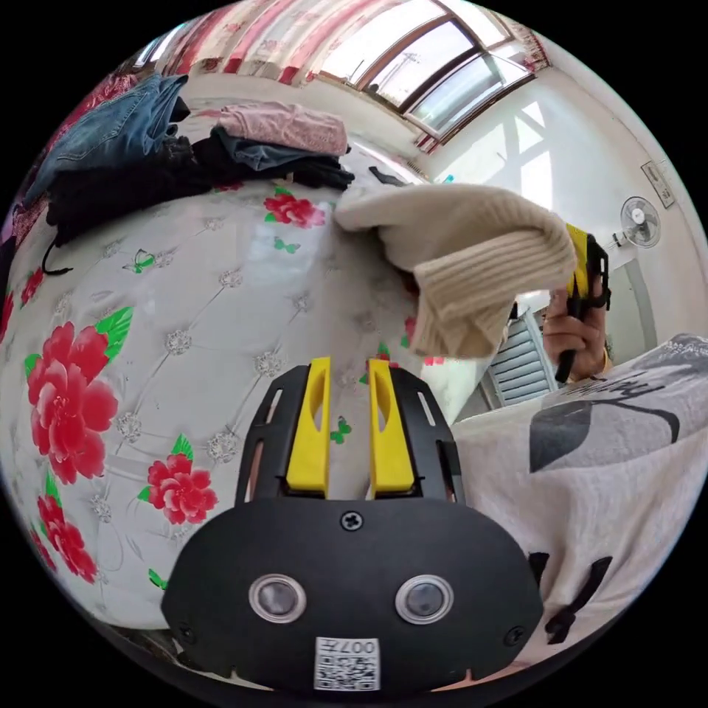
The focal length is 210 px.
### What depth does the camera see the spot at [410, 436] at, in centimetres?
Around 7.6 centimetres.

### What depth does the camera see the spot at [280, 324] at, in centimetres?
Around 29.2 centimetres.

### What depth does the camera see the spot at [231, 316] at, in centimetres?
Around 25.6 centimetres.

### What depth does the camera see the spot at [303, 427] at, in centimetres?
Around 7.9 centimetres.

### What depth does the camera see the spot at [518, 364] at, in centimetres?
Around 188.3 centimetres.

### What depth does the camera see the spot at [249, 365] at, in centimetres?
Around 24.9 centimetres.

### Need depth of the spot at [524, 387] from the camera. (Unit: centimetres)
It's roughly 183.8 centimetres from the lens.

